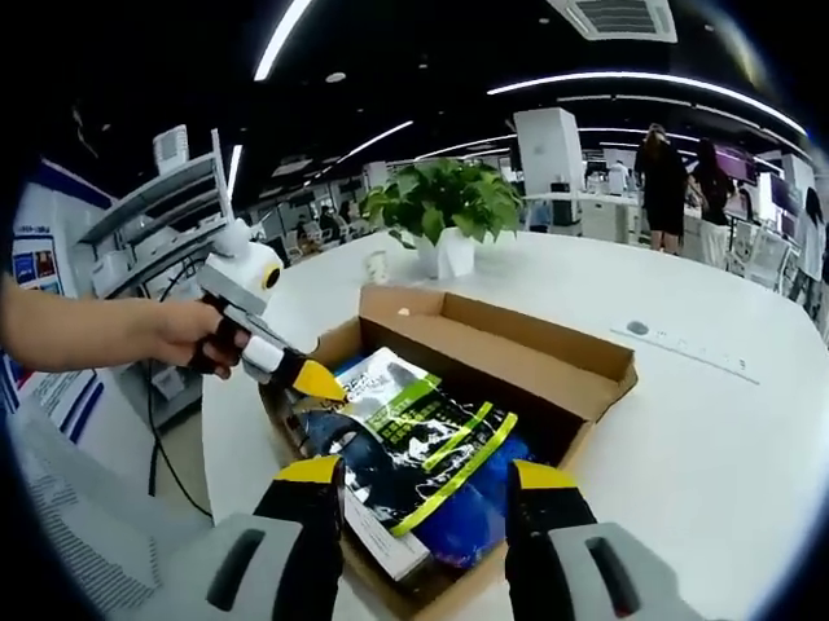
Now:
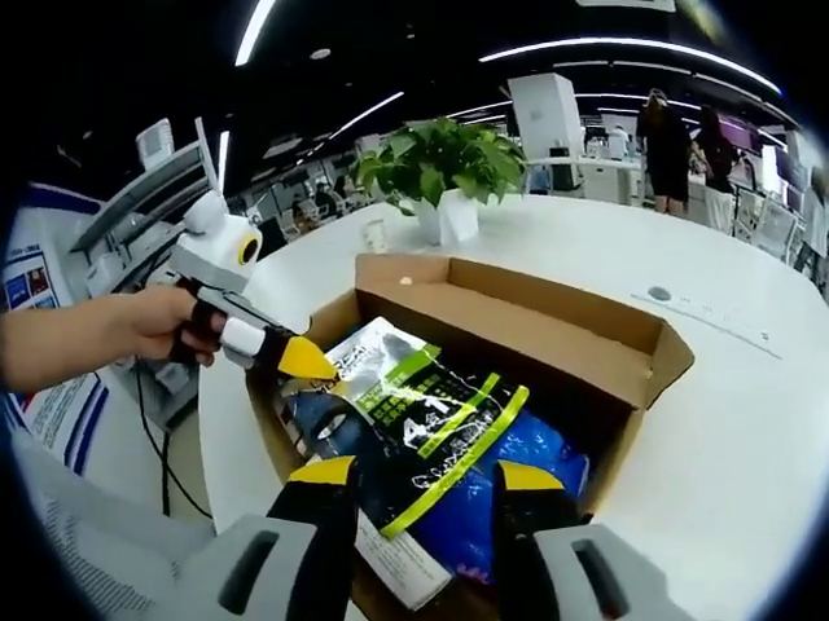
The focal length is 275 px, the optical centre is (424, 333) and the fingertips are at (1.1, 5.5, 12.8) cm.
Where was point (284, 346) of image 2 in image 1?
[300, 367]
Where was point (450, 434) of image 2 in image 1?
[450, 451]
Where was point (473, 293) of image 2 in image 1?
[463, 325]
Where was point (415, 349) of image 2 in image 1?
[418, 379]
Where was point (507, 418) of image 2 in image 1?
[498, 439]
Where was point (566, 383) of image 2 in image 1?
[540, 407]
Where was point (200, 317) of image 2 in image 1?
[224, 332]
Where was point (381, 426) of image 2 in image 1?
[389, 443]
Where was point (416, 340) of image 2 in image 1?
[419, 371]
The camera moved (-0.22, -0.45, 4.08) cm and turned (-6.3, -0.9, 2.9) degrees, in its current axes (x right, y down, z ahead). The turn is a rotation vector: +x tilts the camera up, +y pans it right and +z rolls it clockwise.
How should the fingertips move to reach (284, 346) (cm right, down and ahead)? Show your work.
Match in image 1: (300, 367)
Lens distortion: too large to triangulate
Depth by eye ≈ 18.6 cm
Right of the camera ≈ -10.5 cm
Down from the camera ≈ 0.9 cm
From the fingertips = (right, down, depth) − fingertips = (-10.5, 0.9, 18.6) − (1.1, 5.5, 12.8) = (-11.6, -4.6, 5.8) cm
Between the fingers? no
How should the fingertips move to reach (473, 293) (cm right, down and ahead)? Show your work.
Match in image 1: (463, 325)
Lens distortion: small
With the camera's turn undone = (463, 325) rotated by (6.3, 0.9, -2.9) degrees = (467, 292)
Parallax in x = 467 − 473 = -6 px, too small to triangulate
Depth by eye ≈ 35.0 cm
Right of the camera ≈ 6.4 cm
Down from the camera ≈ -5.3 cm
From the fingertips = (right, down, depth) − fingertips = (6.4, -5.3, 35.0) − (1.1, 5.5, 12.8) = (5.3, -10.8, 22.2) cm
Between the fingers? no
